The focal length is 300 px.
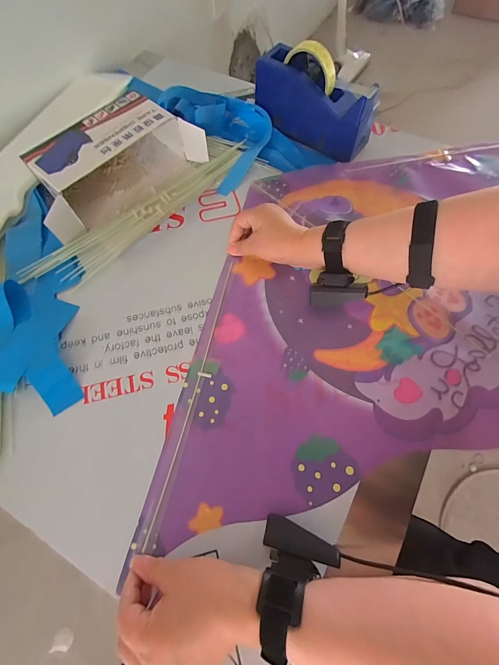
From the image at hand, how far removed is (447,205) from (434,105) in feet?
4.721

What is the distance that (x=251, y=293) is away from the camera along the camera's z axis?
43.0 centimetres

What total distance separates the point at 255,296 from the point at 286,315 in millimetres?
52

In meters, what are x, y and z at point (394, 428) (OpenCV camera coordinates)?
(0.167, 0.110, 0.349)

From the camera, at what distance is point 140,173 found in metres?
0.513

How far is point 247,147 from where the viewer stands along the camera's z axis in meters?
0.538

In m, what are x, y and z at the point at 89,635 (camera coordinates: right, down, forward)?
(-0.329, 0.622, 0.625)

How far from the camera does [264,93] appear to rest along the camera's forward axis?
51.1cm

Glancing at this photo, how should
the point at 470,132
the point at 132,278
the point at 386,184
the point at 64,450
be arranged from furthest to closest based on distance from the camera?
1. the point at 470,132
2. the point at 386,184
3. the point at 132,278
4. the point at 64,450

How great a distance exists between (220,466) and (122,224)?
37.6 cm

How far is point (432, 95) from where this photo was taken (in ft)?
4.183

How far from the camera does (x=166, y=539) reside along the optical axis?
1.024 ft

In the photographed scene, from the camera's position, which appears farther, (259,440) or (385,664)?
(259,440)

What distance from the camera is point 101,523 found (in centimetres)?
31.7

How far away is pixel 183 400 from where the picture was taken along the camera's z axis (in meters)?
0.369

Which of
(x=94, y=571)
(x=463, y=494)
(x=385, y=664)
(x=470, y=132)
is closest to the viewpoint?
(x=385, y=664)

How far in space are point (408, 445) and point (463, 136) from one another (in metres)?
1.655

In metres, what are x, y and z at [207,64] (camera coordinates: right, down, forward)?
(-0.145, -0.917, 1.041)

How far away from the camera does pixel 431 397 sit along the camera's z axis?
14.20 inches

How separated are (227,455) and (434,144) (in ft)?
2.024

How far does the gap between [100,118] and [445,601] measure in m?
0.682

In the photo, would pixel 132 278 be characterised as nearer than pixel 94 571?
No

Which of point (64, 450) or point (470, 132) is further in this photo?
point (470, 132)
